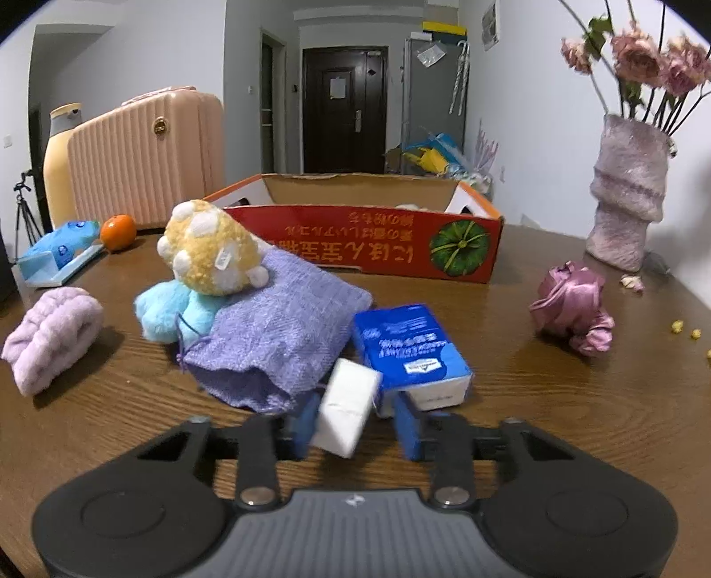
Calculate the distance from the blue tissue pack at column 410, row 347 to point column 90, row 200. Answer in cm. About 62.5 cm.
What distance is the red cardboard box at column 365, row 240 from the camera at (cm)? About 31.3 cm.
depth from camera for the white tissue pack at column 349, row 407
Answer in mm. About 132 mm.
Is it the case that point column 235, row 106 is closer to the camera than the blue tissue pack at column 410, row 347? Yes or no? No.
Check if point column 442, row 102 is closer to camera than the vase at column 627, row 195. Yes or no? No.
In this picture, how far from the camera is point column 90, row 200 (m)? About 0.434 m.
